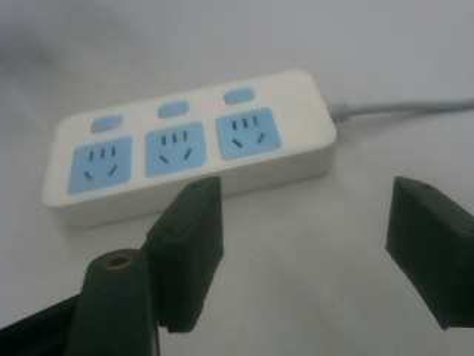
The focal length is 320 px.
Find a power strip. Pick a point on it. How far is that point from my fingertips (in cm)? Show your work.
Where the fingertips would meet: pixel (303, 196), depth ≈ 11.2 cm
Power strip: pixel (245, 131), depth ≈ 18.8 cm
Ahead = object depth − fingertip depth = 18.8 − 11.2 = 7.6 cm
Right of the fingertips ≈ -2.8 cm
Down from the fingertips ≈ -3.4 cm
Distance = √(ahead² + right² + down²) = √(7.6² + (-2.8)² + (-3.4)²) = 8.8 cm
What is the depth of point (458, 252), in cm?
7.0
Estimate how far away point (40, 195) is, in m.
0.208
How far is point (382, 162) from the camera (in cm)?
20.6
